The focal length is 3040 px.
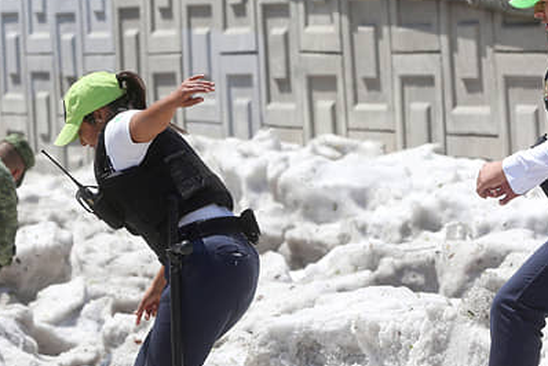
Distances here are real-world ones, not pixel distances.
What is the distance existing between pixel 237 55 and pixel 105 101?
42.0 ft

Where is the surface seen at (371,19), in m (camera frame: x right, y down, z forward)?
(0.64, -1.07, 19.99)

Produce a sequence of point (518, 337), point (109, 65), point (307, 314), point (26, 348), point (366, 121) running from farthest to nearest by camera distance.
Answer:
point (109, 65) → point (366, 121) → point (26, 348) → point (307, 314) → point (518, 337)

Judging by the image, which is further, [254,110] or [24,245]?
[254,110]

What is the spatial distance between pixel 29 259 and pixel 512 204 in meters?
3.27

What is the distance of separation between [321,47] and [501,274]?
7.56 meters

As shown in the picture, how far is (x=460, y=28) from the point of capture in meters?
18.9

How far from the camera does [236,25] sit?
71.9 feet

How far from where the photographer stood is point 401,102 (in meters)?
19.7

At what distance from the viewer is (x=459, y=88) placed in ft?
62.3

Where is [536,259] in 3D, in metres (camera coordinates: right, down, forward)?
(0.74, 0.22, 8.58)

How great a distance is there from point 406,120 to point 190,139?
6.76 ft

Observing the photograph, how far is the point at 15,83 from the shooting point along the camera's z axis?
2655cm

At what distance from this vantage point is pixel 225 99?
72.6ft

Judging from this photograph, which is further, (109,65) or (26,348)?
(109,65)

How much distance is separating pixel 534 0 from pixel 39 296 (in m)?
9.13

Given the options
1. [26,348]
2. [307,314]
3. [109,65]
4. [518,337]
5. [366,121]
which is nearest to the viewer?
[518,337]

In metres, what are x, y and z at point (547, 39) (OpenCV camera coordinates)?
(1.60, -0.84, 17.84)

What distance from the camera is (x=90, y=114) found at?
9.18 metres

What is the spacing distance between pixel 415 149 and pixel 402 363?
7956 millimetres

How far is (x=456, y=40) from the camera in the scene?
18.9m

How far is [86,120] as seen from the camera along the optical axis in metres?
9.21

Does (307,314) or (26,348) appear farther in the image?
(26,348)
